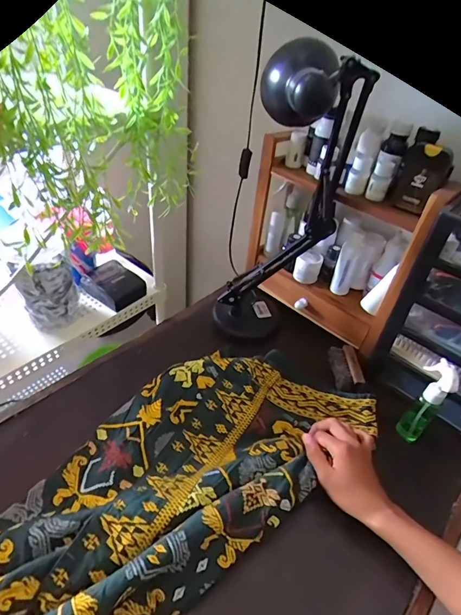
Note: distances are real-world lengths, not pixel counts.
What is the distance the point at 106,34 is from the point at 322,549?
26.73 inches

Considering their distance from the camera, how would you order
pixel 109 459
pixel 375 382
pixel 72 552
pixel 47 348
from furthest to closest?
1. pixel 375 382
2. pixel 47 348
3. pixel 109 459
4. pixel 72 552

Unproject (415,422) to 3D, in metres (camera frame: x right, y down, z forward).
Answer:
(0.304, 0.189, 0.618)

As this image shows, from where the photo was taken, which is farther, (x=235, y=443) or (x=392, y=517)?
(x=235, y=443)

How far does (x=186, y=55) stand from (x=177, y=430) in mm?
777

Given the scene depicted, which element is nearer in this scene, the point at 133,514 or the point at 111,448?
the point at 133,514

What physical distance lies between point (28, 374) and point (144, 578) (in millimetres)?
757

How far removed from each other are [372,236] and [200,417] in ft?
1.457

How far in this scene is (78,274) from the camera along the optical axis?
2.269 ft

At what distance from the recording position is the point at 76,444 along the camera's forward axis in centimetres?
60.1

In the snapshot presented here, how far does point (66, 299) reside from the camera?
625mm

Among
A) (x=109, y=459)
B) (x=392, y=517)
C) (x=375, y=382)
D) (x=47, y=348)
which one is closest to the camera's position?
(x=392, y=517)

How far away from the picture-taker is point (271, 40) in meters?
0.626

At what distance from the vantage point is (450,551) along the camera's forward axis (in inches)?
17.77

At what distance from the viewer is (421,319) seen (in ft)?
2.006

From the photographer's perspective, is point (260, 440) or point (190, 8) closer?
point (260, 440)

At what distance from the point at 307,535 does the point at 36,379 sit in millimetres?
814

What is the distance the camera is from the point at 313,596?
45.0cm

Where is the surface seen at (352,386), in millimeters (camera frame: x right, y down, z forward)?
(214, 140, 663)

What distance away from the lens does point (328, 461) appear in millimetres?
546

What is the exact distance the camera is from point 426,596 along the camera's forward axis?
0.462 meters

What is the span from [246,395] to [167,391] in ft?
0.414

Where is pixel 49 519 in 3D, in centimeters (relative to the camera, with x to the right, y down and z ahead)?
(-21.8, 25.5, 45.3)
